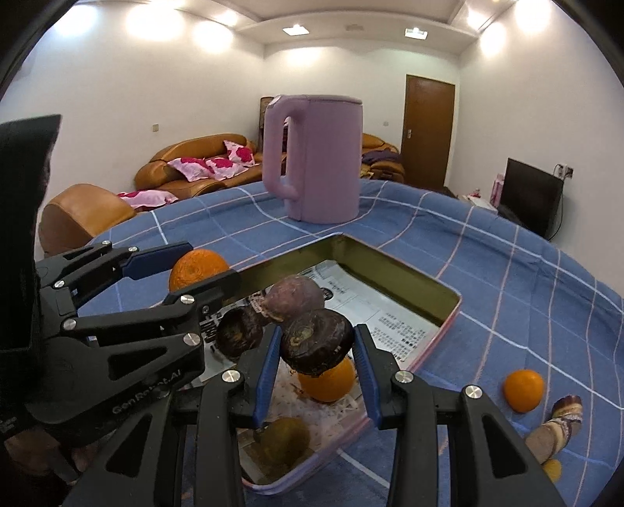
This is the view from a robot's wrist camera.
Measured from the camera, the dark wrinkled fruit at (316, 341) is 0.108 metres away.
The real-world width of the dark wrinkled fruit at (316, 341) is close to 0.037 metres.
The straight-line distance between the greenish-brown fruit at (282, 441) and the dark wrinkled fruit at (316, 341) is 0.062 metres.
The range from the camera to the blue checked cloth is 0.256 metres.
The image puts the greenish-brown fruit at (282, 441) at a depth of 0.104 metres.
